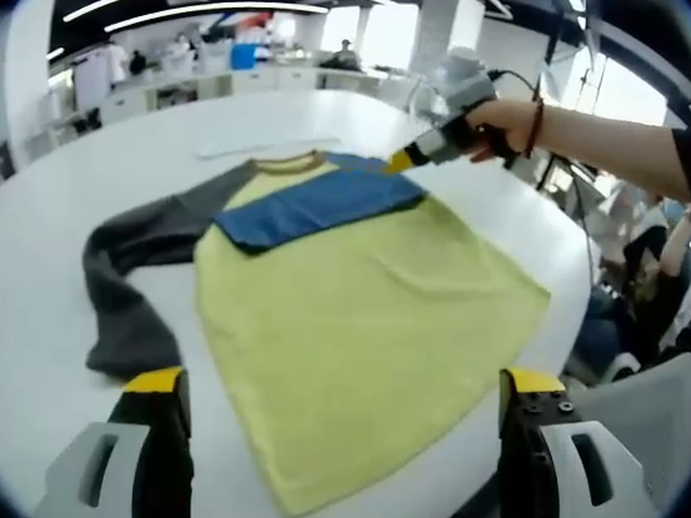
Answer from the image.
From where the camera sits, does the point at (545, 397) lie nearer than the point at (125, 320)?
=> yes
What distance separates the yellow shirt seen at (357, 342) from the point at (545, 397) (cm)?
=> 15.4
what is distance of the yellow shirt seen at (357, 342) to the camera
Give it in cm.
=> 20.6
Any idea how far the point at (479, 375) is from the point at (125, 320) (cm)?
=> 31.2
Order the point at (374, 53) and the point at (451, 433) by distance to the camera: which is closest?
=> point at (451, 433)
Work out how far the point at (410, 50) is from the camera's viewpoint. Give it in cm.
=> 364.0
